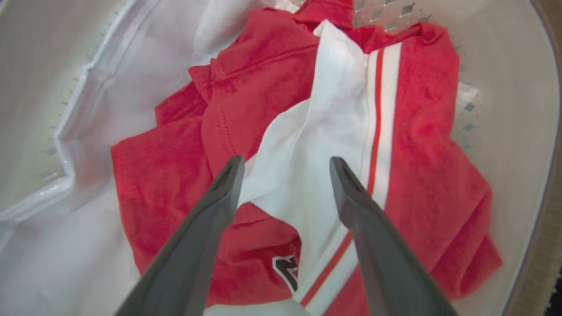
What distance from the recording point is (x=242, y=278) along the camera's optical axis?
5.28 inches

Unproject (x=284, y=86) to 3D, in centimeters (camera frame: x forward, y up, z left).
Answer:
(14.8, 5.6, -0.2)

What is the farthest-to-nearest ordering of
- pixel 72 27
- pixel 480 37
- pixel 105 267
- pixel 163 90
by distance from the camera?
pixel 72 27
pixel 163 90
pixel 105 267
pixel 480 37

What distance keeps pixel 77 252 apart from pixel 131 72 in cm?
12.5

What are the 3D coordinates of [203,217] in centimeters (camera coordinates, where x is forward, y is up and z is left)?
(7.7, -1.8, 2.8)

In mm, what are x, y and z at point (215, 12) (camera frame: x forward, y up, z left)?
(160, 119, 50)

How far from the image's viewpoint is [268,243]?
133 mm

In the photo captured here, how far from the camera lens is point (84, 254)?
135 mm

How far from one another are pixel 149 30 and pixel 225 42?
0.193 ft

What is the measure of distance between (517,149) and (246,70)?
0.555ft

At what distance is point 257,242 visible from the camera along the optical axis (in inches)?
5.22

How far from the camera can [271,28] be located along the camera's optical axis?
0.489 ft

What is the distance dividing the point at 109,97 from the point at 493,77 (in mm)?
239

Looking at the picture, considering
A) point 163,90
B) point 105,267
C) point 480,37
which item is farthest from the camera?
point 163,90

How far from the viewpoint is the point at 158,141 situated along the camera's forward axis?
0.519 ft

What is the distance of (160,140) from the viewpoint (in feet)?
0.521

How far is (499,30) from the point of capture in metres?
0.111

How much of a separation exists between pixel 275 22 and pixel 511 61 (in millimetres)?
146

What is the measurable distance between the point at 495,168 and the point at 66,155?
250 mm

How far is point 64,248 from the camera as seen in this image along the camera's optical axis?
12.6cm

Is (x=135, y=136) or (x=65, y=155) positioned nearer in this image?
(x=65, y=155)

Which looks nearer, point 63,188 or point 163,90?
point 63,188

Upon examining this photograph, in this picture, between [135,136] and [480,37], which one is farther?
[135,136]
